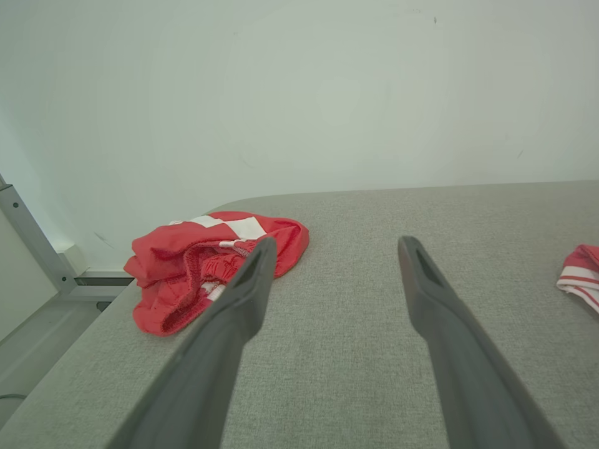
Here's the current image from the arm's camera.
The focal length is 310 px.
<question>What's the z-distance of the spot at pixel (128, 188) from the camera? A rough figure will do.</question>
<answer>Around 80 cm.</answer>
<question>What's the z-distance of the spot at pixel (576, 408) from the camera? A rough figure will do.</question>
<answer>Around 16 cm.</answer>
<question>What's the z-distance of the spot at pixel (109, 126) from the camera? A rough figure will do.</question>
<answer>Around 73 cm.</answer>
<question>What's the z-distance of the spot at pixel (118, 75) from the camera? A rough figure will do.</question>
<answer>Around 67 cm.</answer>
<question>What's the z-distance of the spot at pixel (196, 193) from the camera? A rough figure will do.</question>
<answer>Around 76 cm.</answer>
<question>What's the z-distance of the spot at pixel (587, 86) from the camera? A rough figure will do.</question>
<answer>Around 50 cm.</answer>
